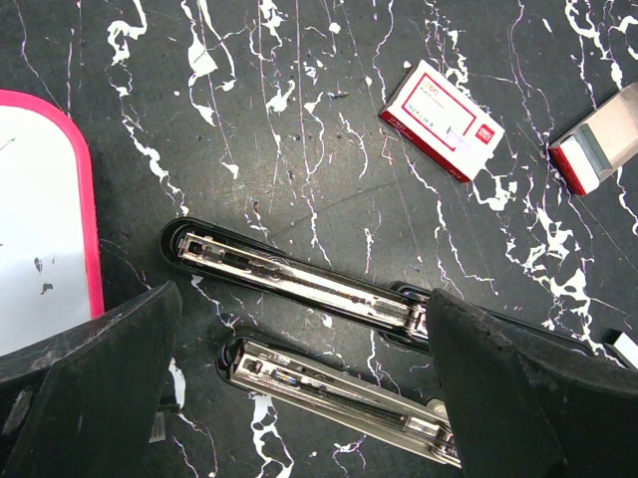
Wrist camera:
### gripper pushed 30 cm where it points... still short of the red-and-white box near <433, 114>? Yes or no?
No

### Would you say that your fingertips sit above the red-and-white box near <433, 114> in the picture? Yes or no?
No

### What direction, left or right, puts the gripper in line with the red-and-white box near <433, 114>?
Right

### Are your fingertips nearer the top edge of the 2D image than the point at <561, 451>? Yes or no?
Yes

